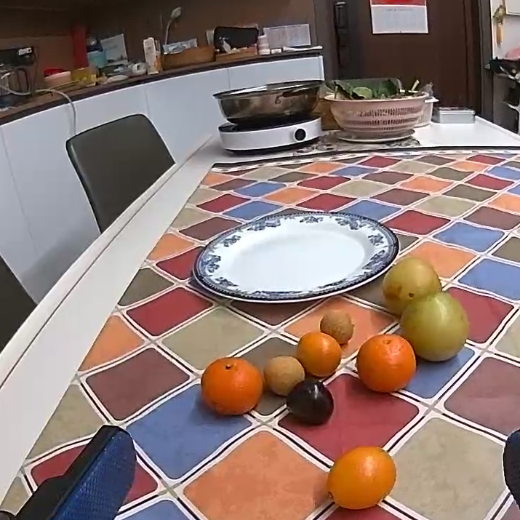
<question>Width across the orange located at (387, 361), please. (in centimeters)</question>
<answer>around 4.0cm</answer>
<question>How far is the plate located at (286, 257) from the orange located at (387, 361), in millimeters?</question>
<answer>around 235mm</answer>
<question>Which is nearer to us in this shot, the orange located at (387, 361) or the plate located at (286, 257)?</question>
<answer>the orange</answer>
